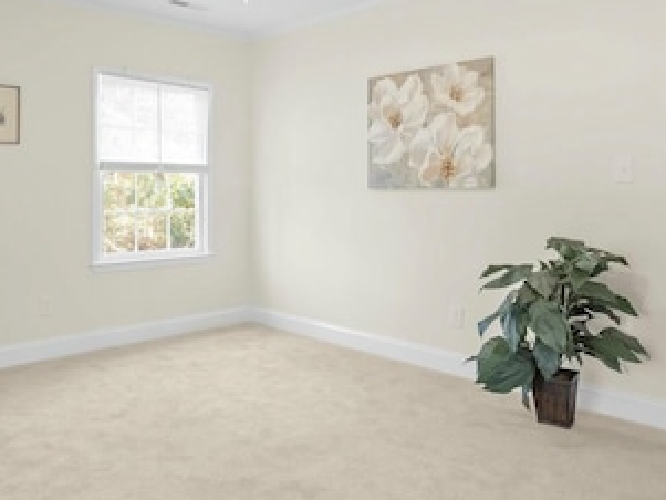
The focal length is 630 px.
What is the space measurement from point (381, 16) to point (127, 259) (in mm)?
2594

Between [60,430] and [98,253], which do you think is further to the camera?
[98,253]

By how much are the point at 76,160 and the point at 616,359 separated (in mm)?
3606

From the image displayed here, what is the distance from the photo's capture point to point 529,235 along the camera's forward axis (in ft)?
12.3

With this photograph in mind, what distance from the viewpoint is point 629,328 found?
11.0 feet

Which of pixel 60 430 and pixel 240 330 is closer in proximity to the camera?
pixel 60 430

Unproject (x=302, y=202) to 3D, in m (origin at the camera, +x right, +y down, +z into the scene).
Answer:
(-0.26, -0.40, 5.10)

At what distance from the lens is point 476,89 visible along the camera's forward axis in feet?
12.8

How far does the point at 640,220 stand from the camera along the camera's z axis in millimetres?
3306

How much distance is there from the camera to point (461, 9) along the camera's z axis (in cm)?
397

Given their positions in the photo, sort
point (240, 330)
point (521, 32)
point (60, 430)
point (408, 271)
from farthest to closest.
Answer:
point (240, 330), point (408, 271), point (521, 32), point (60, 430)

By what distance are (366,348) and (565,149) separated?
1.97 metres

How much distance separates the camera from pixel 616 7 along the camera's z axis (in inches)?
131

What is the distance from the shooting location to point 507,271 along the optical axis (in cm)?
332

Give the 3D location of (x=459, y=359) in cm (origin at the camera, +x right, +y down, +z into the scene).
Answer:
(78, 67, 411)

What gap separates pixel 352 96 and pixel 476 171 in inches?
47.6

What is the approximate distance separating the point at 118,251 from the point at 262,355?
1368 mm

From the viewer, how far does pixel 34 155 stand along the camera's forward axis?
13.8 ft

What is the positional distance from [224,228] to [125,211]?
900mm

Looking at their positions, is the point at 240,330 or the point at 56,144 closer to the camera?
the point at 56,144

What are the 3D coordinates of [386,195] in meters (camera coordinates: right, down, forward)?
(0.36, -0.40, 4.49)

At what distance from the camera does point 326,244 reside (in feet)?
16.2

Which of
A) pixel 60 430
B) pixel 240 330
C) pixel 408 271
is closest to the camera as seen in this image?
pixel 60 430
